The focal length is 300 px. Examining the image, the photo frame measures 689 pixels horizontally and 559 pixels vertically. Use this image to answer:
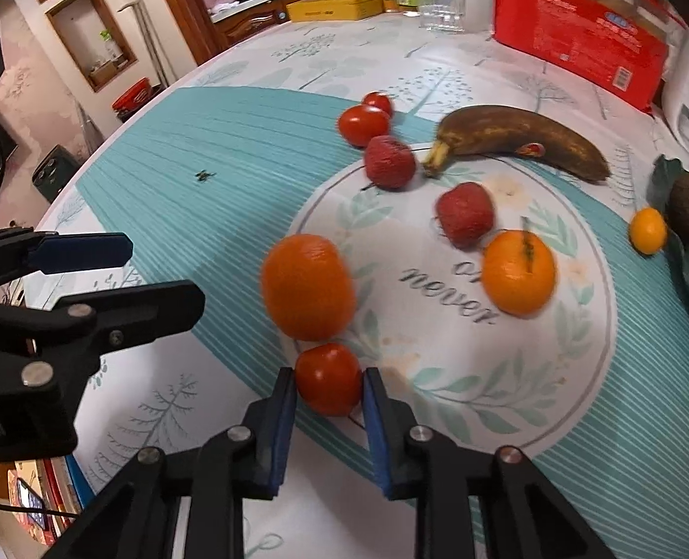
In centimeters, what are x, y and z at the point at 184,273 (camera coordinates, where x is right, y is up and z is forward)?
(-10.1, 0.5, 17.3)

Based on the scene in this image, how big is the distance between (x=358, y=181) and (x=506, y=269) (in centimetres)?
11.0

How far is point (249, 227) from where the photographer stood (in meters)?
0.182

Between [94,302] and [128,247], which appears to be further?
[128,247]

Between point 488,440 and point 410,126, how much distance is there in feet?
0.712

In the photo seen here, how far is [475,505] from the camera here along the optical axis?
0.093 meters

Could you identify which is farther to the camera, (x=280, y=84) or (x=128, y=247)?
(x=280, y=84)

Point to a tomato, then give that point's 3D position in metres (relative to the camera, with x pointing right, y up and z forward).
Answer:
[328,378], at (-0.006, -0.036, 0.105)

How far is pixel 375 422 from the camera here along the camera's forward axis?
0.283 ft

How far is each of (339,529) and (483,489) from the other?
2.96 inches

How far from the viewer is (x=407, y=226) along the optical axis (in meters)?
0.166

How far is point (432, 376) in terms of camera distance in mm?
126

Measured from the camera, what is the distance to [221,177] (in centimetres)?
21.2

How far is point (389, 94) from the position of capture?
24.0 cm

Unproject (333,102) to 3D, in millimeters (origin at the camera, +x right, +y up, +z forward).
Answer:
(-8, 164, 243)

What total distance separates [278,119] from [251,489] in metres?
0.272

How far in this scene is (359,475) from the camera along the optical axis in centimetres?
10.9

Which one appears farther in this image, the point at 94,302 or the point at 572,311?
the point at 572,311
